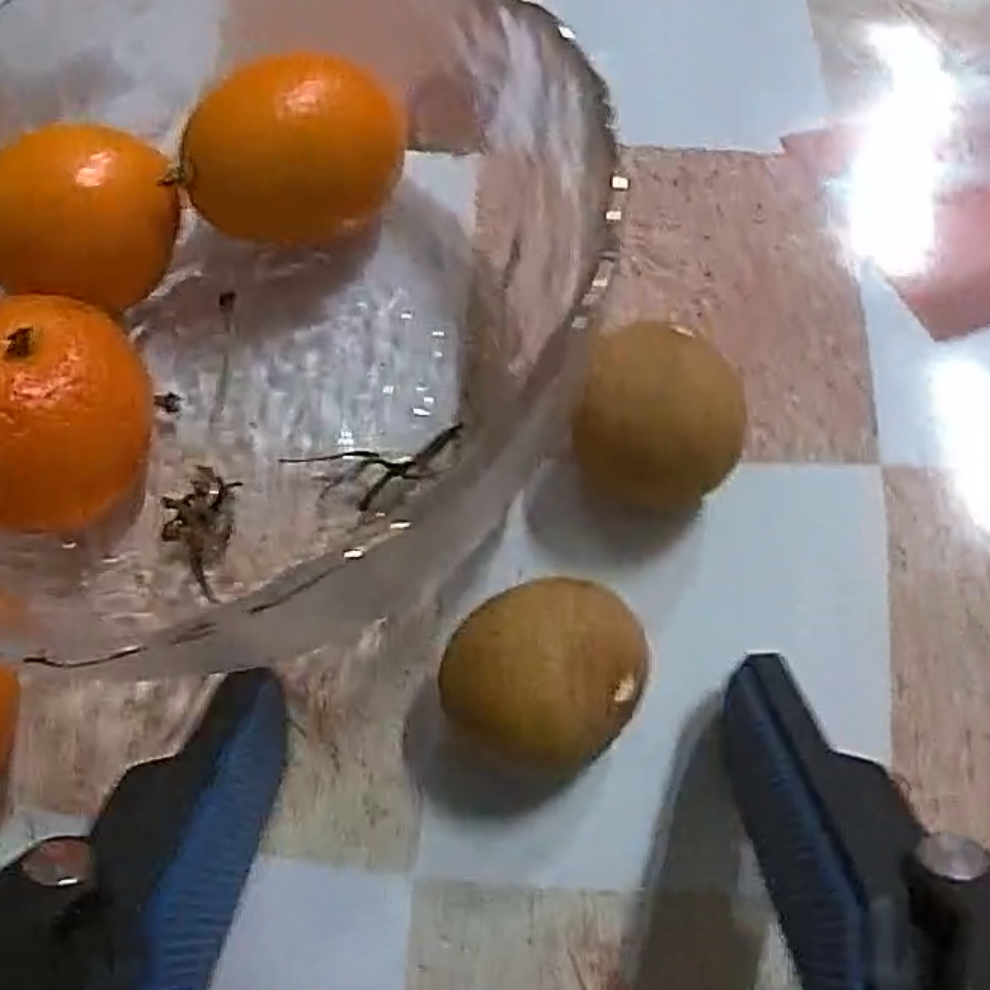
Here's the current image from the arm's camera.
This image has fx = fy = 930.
- From this photo, how wide is the tan longan?
1) 0.189 m
2) 0.027 m
3) 0.051 m
4) 0.099 m
- 2
